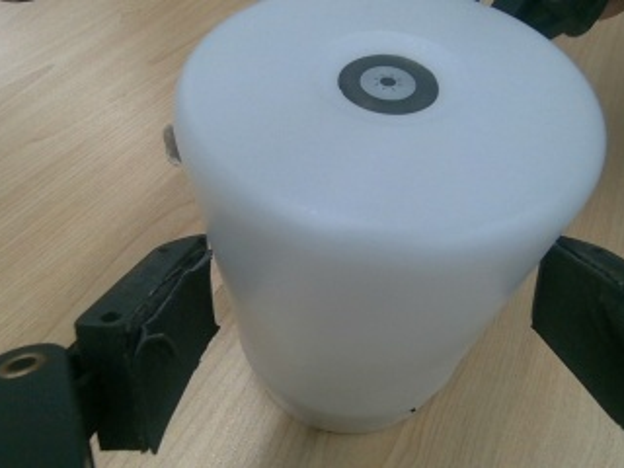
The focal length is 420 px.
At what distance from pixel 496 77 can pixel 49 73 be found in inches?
11.77

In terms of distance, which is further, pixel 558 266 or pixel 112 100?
pixel 112 100

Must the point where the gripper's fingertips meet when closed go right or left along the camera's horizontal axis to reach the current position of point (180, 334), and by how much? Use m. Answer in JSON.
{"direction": "left", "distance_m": 0.038}

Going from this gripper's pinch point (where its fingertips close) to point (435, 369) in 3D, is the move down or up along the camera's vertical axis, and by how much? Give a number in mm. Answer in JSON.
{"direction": "down", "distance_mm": 26}

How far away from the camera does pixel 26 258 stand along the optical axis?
19.7cm

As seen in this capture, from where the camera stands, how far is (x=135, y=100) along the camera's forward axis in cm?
26.5

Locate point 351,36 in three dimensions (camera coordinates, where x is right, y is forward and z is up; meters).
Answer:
(0.008, 0.080, 0.038)

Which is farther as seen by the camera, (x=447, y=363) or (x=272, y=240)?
(x=447, y=363)

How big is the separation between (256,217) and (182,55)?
274 millimetres

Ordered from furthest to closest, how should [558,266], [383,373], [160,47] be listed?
1. [160,47]
2. [383,373]
3. [558,266]

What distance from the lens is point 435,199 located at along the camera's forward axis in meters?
0.060

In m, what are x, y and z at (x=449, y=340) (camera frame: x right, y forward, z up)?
(0.029, 0.090, -0.023)

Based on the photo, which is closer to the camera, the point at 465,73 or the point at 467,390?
the point at 465,73

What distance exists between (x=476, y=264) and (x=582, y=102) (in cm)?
3.7

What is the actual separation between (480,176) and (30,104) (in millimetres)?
288

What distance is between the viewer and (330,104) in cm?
7.0

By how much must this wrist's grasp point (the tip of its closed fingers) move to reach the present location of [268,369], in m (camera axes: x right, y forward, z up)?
(-0.027, 0.017, -0.034)

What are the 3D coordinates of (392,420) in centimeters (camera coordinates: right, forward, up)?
(2.9, 14.9, -6.6)

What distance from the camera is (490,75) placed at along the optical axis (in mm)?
75

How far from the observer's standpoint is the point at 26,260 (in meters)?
0.197

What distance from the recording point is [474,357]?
0.562 feet

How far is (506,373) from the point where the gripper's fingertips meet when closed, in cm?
9.7

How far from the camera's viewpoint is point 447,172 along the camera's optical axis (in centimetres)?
6.3

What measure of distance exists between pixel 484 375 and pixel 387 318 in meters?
0.108

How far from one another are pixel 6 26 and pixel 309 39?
1.113ft

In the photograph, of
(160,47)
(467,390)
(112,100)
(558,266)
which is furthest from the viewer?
(160,47)

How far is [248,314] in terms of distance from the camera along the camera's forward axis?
0.311 feet
